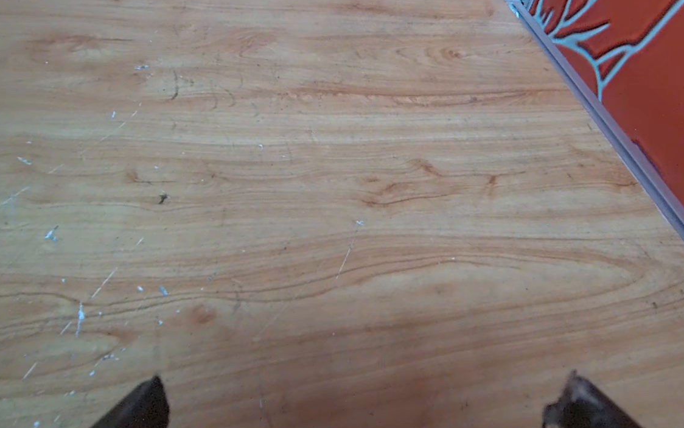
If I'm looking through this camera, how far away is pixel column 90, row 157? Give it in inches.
Maybe 8.5 in.
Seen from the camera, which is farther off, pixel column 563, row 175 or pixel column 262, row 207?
That would be pixel column 563, row 175.
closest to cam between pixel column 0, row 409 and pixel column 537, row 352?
Pixel column 0, row 409 is in front.
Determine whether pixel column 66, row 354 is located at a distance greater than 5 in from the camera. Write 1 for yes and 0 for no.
1
